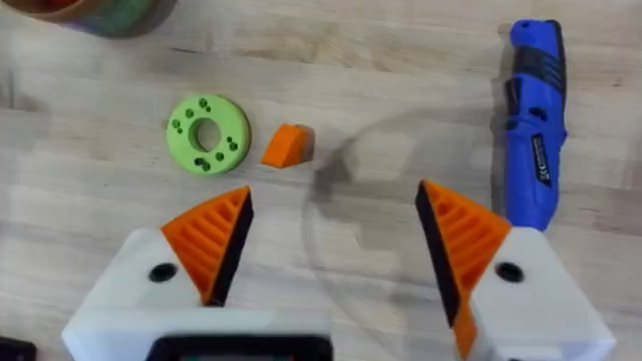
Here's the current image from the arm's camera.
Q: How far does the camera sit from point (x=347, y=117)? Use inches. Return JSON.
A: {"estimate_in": 15.8}
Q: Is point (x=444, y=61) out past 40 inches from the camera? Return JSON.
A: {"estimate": false}
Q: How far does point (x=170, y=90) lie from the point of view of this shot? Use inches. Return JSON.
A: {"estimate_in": 16.6}
